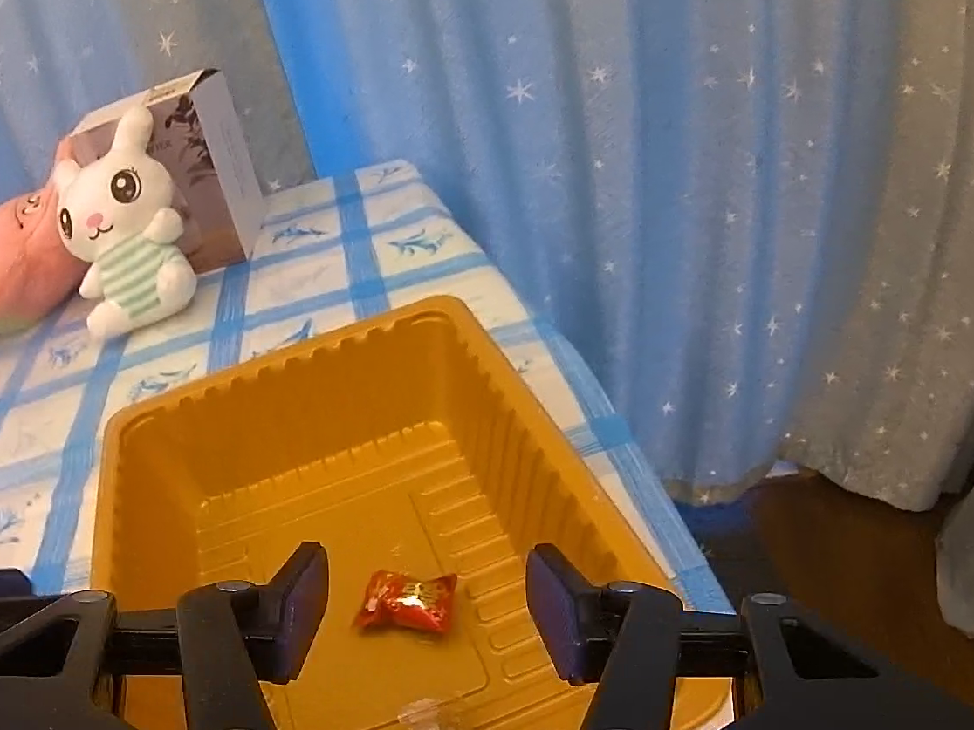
Of the white plush rabbit and the golden tray, the one sitting further away is the white plush rabbit.
Of the red-wrapped candy and the pink plush toy, the one sitting further away is the pink plush toy.
From the image, the width of the red-wrapped candy is estimated at 2.4 cm.
